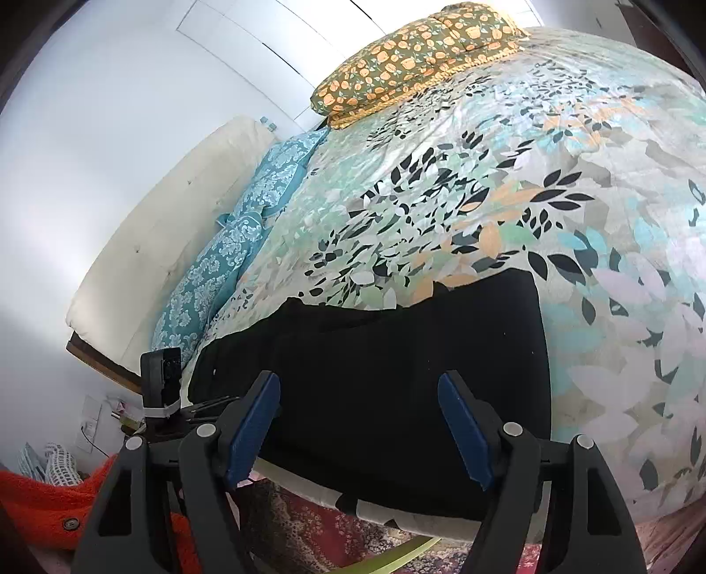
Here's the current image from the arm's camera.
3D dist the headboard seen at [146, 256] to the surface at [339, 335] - 40.5 inches
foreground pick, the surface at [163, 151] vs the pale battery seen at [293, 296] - not in the image
